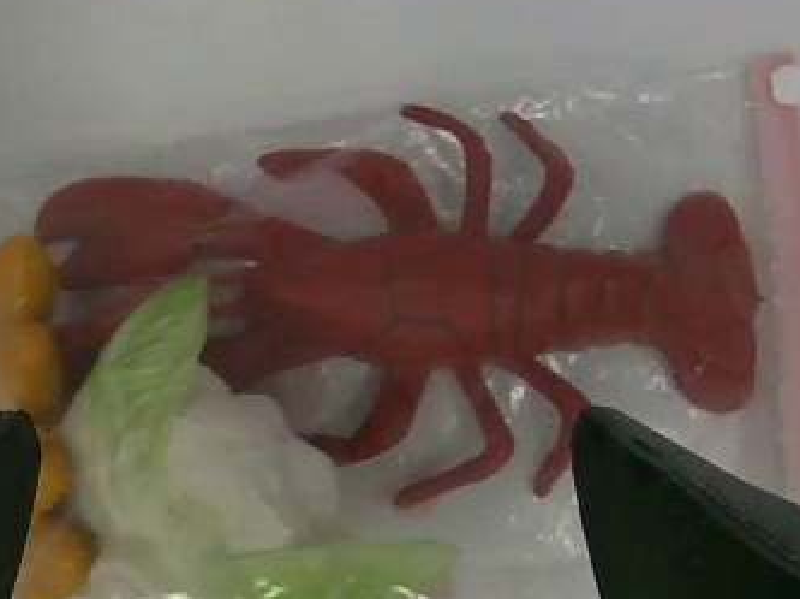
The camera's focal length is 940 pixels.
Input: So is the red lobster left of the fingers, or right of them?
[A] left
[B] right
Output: [B]
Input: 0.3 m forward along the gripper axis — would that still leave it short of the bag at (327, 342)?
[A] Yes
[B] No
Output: [B]
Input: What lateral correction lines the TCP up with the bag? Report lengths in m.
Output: right by 0.009 m
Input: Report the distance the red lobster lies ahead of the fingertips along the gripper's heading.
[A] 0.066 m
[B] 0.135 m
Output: [B]
